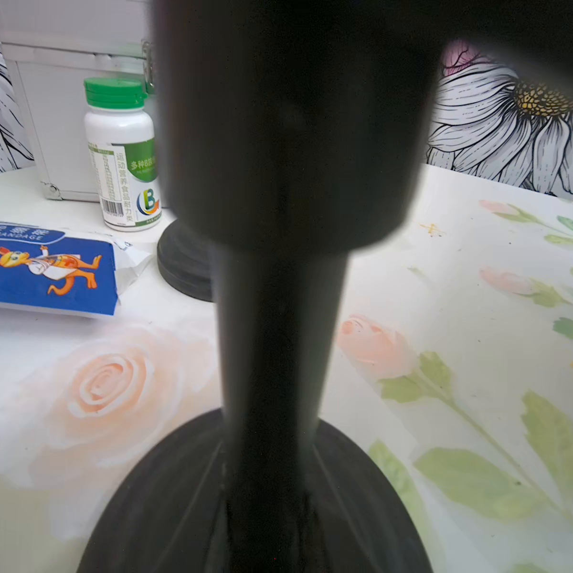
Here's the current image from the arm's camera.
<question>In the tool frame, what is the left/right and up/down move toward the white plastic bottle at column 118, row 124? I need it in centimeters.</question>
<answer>It's 11.4 centimeters left and 7.5 centimeters up in the gripper's frame.</answer>
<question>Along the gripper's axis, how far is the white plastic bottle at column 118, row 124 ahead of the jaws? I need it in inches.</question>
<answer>Looks like 8.0 inches.</answer>
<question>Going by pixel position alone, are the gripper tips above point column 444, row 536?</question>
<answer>Yes.</answer>
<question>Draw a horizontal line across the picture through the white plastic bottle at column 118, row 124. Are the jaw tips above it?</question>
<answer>No.</answer>
